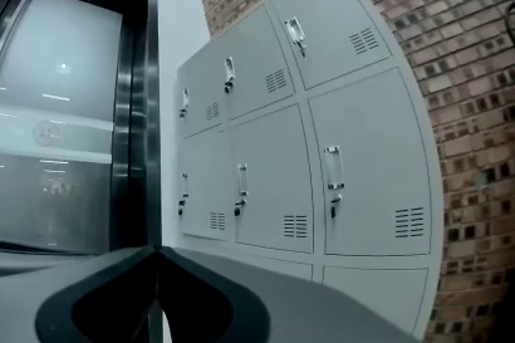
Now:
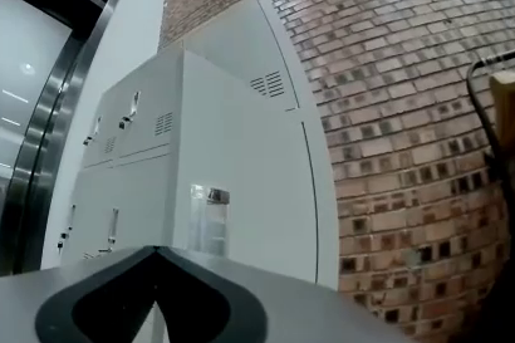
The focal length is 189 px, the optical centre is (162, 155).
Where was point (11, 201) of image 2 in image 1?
[116, 182]
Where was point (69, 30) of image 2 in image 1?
[120, 16]
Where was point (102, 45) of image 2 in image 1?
[160, 22]
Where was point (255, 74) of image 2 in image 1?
[351, 31]
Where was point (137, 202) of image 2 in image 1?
[266, 153]
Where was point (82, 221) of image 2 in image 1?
[199, 185]
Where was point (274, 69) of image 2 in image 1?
[365, 25]
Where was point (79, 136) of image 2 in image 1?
[167, 111]
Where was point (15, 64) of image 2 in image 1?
[80, 57]
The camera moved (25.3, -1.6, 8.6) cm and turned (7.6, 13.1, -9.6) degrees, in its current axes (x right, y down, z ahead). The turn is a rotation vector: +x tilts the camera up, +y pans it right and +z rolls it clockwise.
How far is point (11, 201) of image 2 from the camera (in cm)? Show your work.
In image 1: (116, 182)
Lens distortion: too large to triangulate
Depth ≈ 76.8 cm
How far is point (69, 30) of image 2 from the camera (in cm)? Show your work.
In image 1: (120, 16)
Lens distortion: too large to triangulate
Depth ≈ 117.8 cm
